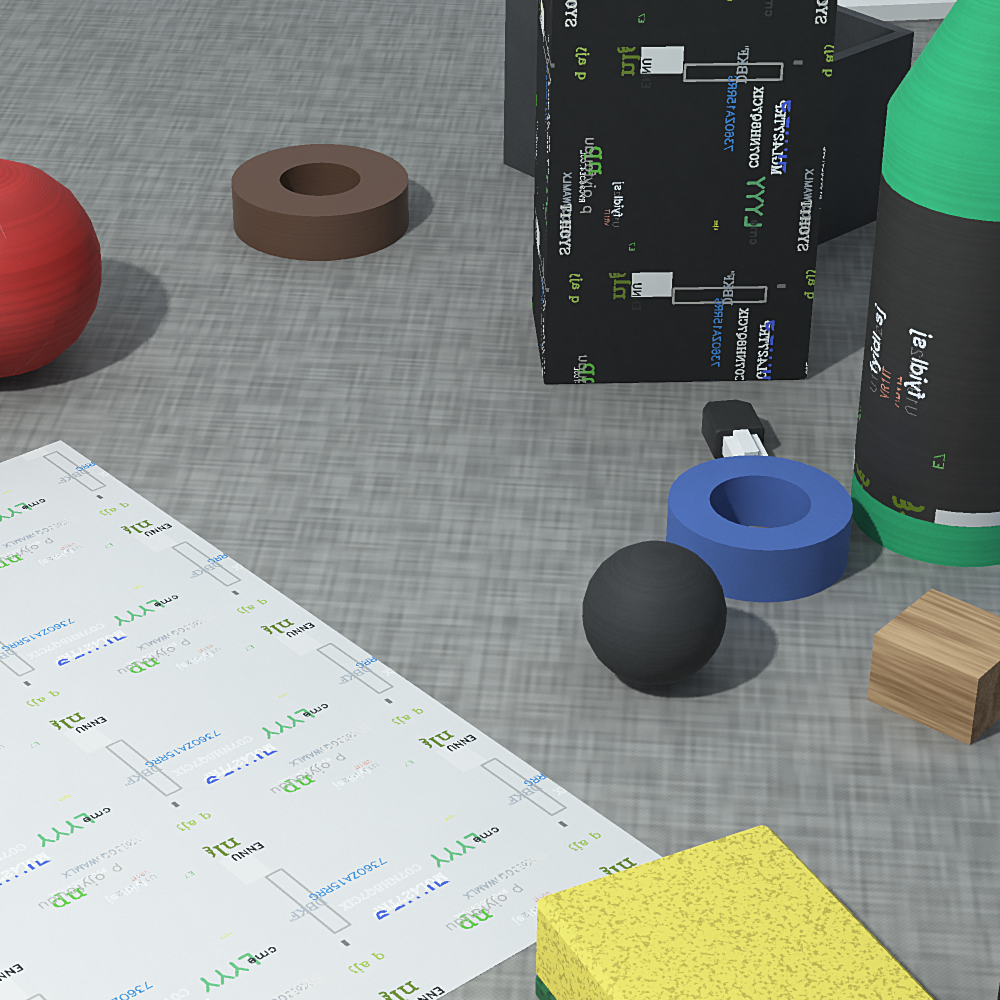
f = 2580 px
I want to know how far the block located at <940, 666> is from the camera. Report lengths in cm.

73.1

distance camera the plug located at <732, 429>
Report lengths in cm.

86.7

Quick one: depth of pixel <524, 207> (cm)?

104.5

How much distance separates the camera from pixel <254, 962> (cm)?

65.3

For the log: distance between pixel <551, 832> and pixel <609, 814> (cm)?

1.8

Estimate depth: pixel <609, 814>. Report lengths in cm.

70.6

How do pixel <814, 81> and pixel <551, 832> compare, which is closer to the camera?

pixel <551, 832>

